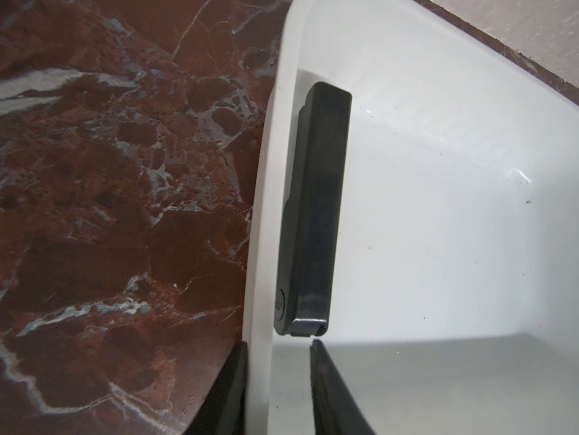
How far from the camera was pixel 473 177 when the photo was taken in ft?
0.801

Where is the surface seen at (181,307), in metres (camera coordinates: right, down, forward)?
(-0.063, 0.049, 0.139)

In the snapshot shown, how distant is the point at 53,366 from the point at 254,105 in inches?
6.98

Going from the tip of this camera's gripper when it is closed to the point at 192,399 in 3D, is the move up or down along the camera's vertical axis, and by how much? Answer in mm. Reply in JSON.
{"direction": "down", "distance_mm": 47}

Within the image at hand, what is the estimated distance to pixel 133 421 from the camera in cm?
12.5

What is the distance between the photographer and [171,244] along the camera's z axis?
0.459 ft

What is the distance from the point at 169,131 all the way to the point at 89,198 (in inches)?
2.22

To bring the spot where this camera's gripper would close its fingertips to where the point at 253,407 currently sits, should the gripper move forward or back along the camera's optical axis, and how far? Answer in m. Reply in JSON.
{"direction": "back", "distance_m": 0.022}

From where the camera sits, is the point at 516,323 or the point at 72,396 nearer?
the point at 72,396

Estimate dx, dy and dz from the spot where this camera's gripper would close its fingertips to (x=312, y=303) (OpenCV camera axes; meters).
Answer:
(0.017, -0.005, 0.040)

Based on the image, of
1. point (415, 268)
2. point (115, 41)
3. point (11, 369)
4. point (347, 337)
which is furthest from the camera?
point (415, 268)

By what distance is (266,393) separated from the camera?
76mm

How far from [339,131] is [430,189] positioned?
0.118 metres

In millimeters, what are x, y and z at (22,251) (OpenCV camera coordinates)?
(-130, 16, 112)

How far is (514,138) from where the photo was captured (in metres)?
0.236

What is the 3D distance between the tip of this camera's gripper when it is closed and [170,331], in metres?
0.076

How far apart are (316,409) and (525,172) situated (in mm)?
323

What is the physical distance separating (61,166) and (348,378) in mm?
211

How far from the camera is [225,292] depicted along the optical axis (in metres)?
0.150

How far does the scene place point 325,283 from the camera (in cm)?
13.9

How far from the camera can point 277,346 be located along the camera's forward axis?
156mm

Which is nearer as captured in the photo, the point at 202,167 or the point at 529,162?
the point at 202,167

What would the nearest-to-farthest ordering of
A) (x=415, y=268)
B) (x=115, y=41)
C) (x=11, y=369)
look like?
1. (x=11, y=369)
2. (x=115, y=41)
3. (x=415, y=268)

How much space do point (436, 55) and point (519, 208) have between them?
0.206 meters

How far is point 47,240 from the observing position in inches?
4.59

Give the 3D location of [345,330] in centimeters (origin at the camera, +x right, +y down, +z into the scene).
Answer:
(3.9, 7.5, 17.6)

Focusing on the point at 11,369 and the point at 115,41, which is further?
the point at 115,41
